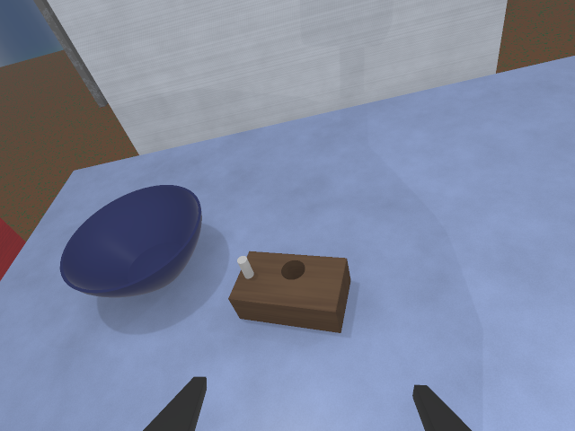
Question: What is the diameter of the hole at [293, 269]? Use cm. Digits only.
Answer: 1.9

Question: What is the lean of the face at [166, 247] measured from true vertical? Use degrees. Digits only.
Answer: 89

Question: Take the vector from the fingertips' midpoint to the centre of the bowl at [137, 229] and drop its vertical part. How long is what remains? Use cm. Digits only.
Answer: 23.4

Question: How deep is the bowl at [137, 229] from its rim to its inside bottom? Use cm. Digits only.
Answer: 4.8

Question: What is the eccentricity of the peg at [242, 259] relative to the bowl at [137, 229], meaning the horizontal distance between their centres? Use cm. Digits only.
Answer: 11.7

